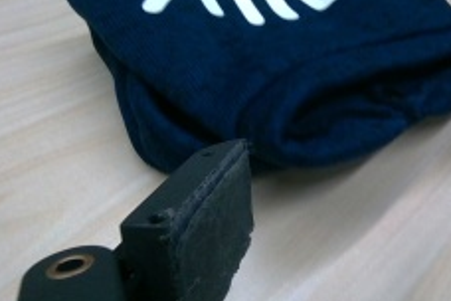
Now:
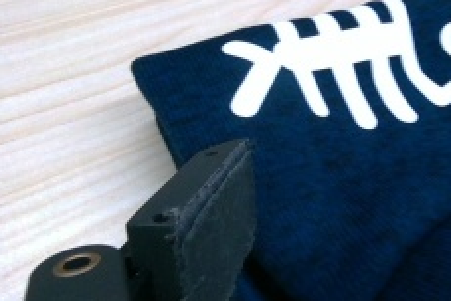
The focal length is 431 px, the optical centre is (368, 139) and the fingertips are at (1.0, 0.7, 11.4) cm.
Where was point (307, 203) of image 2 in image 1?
[201, 59]
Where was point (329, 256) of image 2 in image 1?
[215, 84]
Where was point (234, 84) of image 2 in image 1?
out of view
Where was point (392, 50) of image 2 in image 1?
out of view
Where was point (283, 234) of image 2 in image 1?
[181, 74]
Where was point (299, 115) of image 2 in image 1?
[198, 14]
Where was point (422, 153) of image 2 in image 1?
[297, 32]
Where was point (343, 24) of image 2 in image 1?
out of view
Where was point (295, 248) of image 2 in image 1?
[189, 80]
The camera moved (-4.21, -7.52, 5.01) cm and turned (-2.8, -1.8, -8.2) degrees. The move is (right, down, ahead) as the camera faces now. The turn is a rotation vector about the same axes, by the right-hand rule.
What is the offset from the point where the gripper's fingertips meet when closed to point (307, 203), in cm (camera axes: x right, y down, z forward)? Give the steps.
In image 1: (201, 59)
Lens distortion: small
With the camera's turn undone = (201, 59) rotated by (2.8, 1.8, 8.2) degrees = (229, 16)
Disparity in y = 16 - 203 = -187 px
Pixels from centre = 16 - 139 = -123 px
Depth = (focal length * move down - pixels from centre * move ahead) / disparity = (431 * (-7.52) - (-123) * 5.01) / (-187) = (-3241.12 - (-616.23)) / (-187) = -2624.89 / (-187) = 14.0 cm
Right of the camera = (x - centre x) * depth / focal length = (307 - 368) * 14.0 / 431 = -2.0 cm
Down from the camera = (y - centre y) * depth / focal length = (203 - 139) * 14.0 / 431 = 2.1 cm
From the fingertips = (right, down, depth) - fingertips = (-2.0, 2.1, 14.0) - (1.0, 0.7, 11.4) = (-3.0, 1.4, 2.6) cm
Is that point where the fingertips would close? no
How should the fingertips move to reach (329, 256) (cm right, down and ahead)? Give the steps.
In image 1: (215, 84)
Lens distortion: small
With the camera's turn undone = (215, 84) rotated by (2.8, 1.8, 8.2) degrees = (240, 43)
Disparity in y = 43 - 256 = -213 px
Pixels from centre = 43 - 139 = -96 px
Depth = (focal length * move down - pixels from centre * move ahead) / disparity = (431 * (-7.52) - (-96) * 5.01) / (-213) = (-3241.12 - (-480.96)) / (-213) = -2760.16 / (-213) = 13.0 cm
Right of the camera = (x - centre x) * depth / focal length = (329 - 368) * 13.0 / 431 = -1.2 cm
Down from the camera = (y - centre y) * depth / focal length = (256 - 139) * 13.0 / 431 = 3.5 cm
From the fingertips = (right, down, depth) - fingertips = (-1.2, 3.5, 13.0) - (1.0, 0.7, 11.4) = (-2.2, 2.8, 1.6) cm
Is that point where the fingertips would close? no
